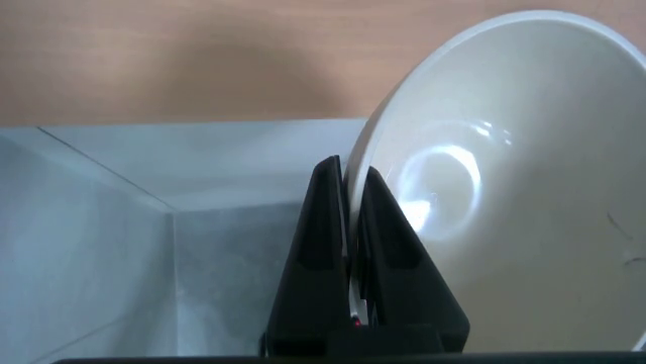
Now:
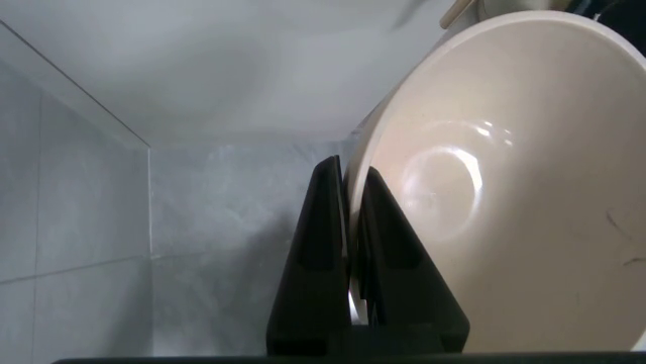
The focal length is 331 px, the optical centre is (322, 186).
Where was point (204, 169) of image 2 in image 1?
[210, 221]
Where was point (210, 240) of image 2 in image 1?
[216, 280]
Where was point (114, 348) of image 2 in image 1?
out of view
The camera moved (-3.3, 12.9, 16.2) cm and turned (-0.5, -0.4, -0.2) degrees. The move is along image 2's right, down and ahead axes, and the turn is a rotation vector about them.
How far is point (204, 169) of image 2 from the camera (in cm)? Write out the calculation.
In image 1: (210, 221)
Lens distortion: small
With the camera's turn undone = (210, 221) rotated by (0.5, 0.4, 0.2) degrees = (213, 218)
Parallax in y = 218 - 169 = 49 px
Pixels from centre = 218 - 186 = 32 px
Depth = (focal length * move down - pixels from centre * move ahead) / parallax = (331 * 12.9 - 32 * 16.2) / 49 = (4269.9 - 518.4) / 49 = 3751.5 / 49 = 76.6 cm
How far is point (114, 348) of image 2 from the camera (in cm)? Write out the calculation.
In image 1: out of view, so can't triangulate
Estimated depth ≈ 52.6 cm
